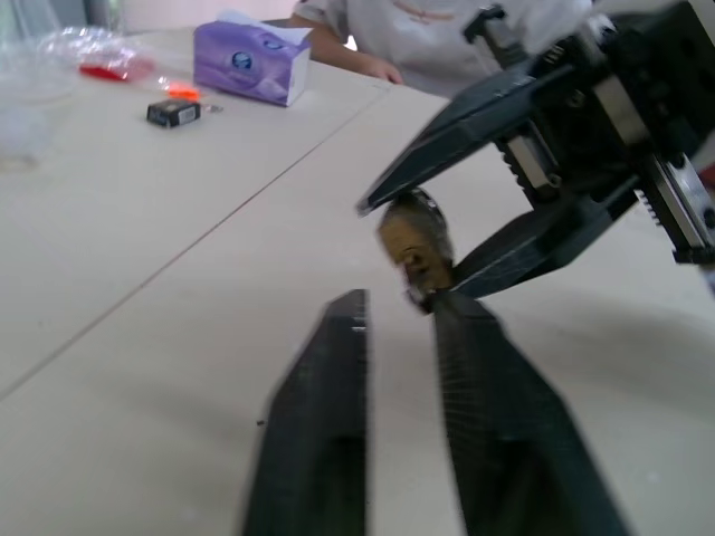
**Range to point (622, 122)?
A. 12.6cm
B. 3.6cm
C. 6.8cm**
A.

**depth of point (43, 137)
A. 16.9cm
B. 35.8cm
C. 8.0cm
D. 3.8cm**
B.

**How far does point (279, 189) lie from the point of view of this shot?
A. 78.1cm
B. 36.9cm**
B.

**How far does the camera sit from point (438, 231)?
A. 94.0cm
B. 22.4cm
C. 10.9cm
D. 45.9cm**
C.

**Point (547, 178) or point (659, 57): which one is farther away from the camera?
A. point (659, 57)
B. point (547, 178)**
B.

